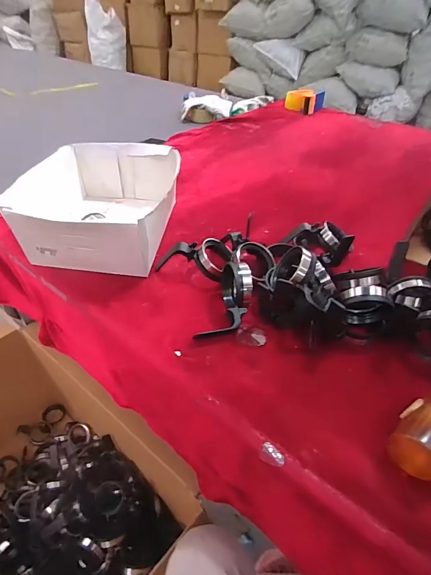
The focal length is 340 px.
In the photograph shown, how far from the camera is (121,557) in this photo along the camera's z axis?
72.9 cm

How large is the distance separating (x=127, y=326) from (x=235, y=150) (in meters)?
0.760

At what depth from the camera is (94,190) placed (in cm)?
75.7

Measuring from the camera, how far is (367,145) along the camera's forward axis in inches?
42.53

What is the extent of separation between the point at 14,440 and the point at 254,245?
1033mm

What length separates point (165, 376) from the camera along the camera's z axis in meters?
0.464

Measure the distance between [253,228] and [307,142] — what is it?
1.851 ft

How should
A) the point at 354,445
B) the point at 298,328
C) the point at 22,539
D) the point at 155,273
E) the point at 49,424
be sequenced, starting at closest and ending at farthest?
the point at 354,445 < the point at 298,328 < the point at 155,273 < the point at 22,539 < the point at 49,424

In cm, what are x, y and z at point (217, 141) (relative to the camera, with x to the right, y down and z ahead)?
(0.1, -45.4, 111.4)

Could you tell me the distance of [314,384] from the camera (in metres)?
0.457

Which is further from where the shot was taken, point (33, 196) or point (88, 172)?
point (88, 172)

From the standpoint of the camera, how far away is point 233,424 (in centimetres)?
38.5

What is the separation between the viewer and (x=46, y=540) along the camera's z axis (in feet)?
2.209

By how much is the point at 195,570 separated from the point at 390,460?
10.47 inches

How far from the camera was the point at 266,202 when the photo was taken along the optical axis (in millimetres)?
812

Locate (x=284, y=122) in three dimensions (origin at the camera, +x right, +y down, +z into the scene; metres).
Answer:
(0.234, -0.572, 1.273)

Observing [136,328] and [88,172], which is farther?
[88,172]

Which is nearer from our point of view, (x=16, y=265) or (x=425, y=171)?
(x=16, y=265)

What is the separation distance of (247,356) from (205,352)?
5.9 cm

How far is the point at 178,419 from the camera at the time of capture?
475mm

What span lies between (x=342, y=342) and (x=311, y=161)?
70.4 cm

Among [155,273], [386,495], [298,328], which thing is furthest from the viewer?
[155,273]

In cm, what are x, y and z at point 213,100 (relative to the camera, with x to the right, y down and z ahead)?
(-1.4, -66.1, 127.6)
